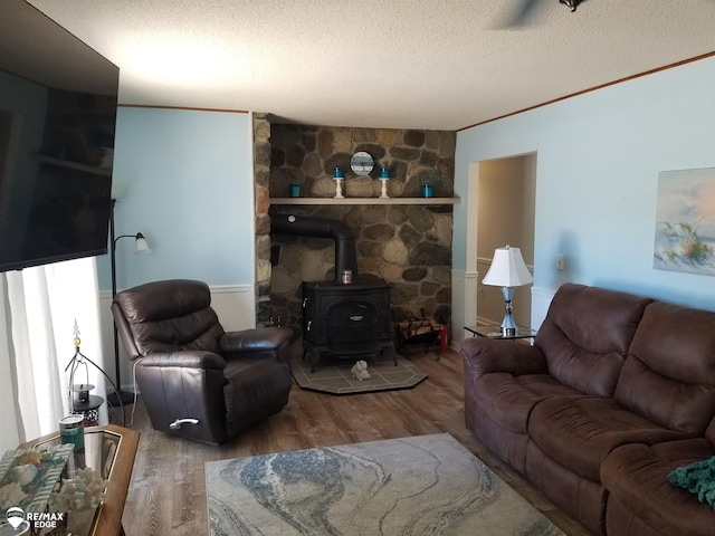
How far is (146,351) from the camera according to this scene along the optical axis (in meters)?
3.43

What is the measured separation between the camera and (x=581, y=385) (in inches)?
123

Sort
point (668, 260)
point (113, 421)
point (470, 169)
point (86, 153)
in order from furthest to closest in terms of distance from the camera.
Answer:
point (470, 169) > point (113, 421) > point (668, 260) > point (86, 153)

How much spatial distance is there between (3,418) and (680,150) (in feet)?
11.7

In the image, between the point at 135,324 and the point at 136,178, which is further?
the point at 136,178

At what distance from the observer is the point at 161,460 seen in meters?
3.15

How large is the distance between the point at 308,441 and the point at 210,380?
29.7 inches

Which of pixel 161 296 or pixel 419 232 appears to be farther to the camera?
pixel 419 232

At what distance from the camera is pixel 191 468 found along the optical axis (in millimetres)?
3053

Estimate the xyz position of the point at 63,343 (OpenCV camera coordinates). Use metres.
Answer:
(-1.79, 0.46, 3.28)

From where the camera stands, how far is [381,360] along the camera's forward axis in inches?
206

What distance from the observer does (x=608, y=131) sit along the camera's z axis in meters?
3.58

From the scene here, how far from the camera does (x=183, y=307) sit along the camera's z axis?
379 centimetres

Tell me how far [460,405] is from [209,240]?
241 centimetres

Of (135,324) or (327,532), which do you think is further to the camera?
(135,324)

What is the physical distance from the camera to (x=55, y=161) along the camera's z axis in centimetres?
179

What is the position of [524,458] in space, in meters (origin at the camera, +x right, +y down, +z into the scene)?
(0.87, 0.99, 2.81)

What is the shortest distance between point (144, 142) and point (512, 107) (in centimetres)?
292

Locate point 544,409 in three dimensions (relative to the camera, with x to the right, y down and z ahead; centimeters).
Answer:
(93, 70, 269)

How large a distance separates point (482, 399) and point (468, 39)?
1.95 meters

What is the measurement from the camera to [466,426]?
3.54 metres

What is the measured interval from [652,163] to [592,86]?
71cm

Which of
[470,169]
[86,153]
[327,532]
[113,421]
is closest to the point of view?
[86,153]
